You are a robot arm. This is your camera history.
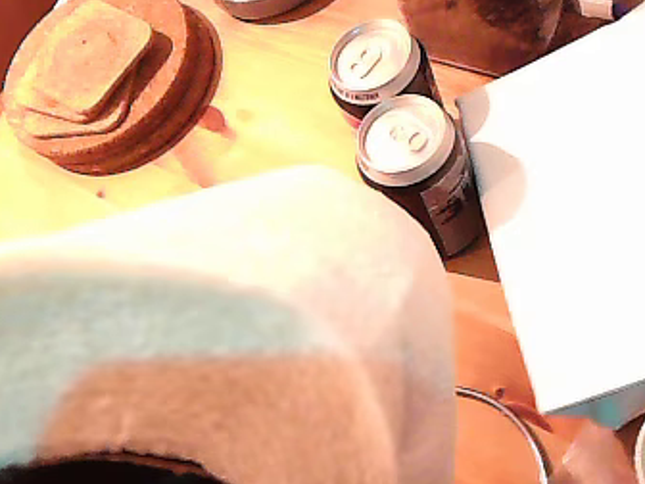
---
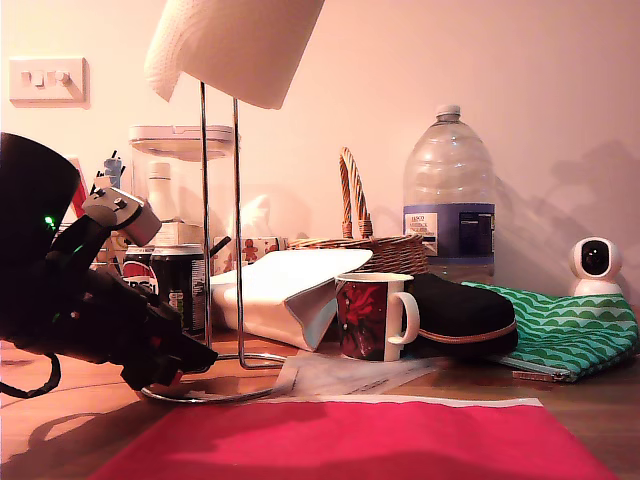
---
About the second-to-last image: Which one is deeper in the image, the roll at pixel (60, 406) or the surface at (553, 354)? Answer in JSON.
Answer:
{"estimate": "surface at (553, 354)"}
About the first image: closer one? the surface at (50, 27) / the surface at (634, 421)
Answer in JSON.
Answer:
{"estimate": "surface at (634, 421)"}
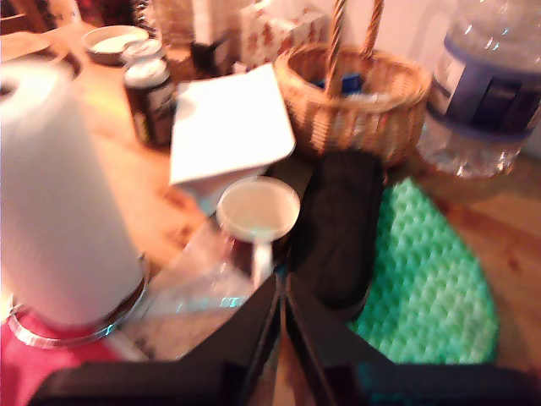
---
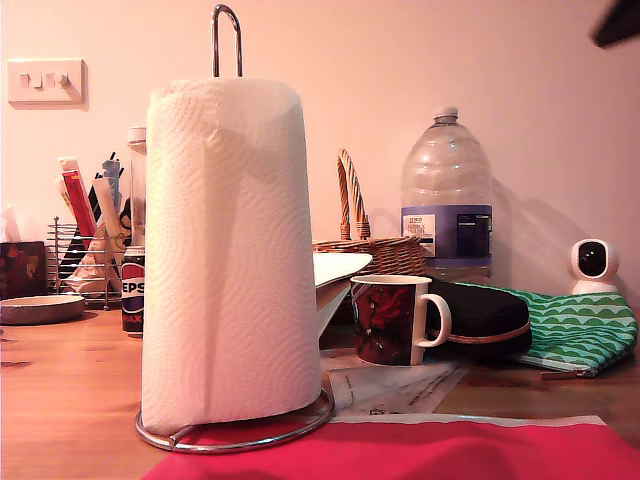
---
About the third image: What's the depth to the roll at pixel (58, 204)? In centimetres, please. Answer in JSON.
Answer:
{"estimate_cm": 26.6}
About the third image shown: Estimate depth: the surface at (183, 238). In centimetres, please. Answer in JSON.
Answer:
{"estimate_cm": 45.9}
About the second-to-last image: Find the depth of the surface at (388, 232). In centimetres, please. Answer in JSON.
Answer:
{"estimate_cm": 42.7}
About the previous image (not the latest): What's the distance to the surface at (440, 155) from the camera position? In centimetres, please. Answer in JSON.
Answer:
{"estimate_cm": 55.7}
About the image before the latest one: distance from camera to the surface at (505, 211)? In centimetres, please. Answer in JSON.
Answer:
{"estimate_cm": 52.4}
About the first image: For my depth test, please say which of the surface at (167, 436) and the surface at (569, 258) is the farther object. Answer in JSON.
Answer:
{"estimate": "surface at (569, 258)"}
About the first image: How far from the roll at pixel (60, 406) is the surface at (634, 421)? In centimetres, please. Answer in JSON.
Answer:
{"estimate_cm": 46.8}
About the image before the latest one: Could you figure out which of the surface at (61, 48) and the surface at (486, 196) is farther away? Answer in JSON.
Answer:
{"estimate": "surface at (61, 48)"}
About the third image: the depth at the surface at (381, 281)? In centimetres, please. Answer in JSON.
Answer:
{"estimate_cm": 39.7}
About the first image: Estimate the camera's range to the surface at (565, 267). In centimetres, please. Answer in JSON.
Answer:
{"estimate_cm": 49.9}
